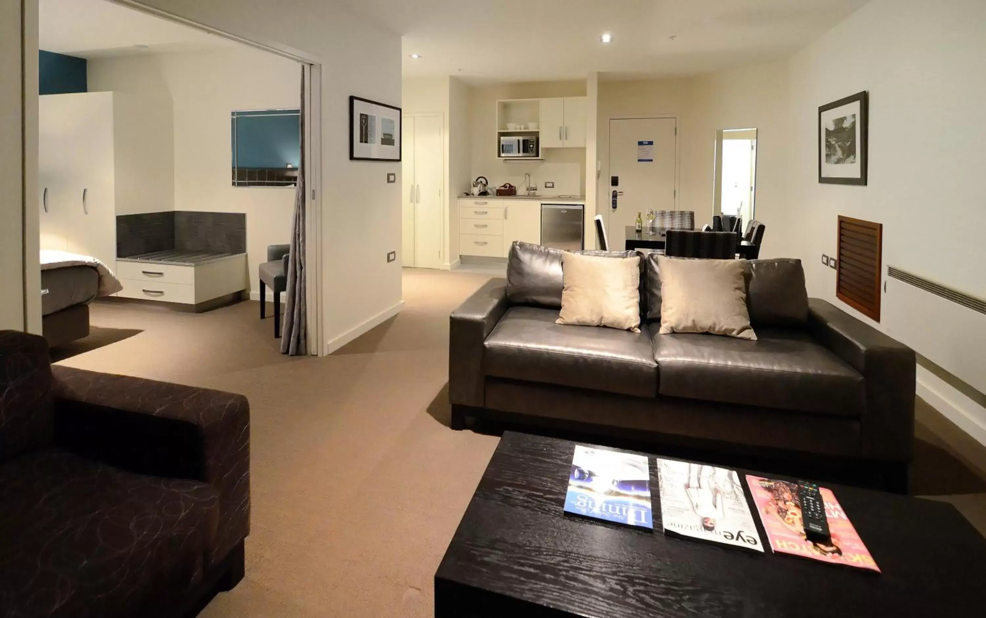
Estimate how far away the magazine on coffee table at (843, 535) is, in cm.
150.0
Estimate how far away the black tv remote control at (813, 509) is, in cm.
154.7
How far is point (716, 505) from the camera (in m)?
1.603
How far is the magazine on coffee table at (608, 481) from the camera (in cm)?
169.2
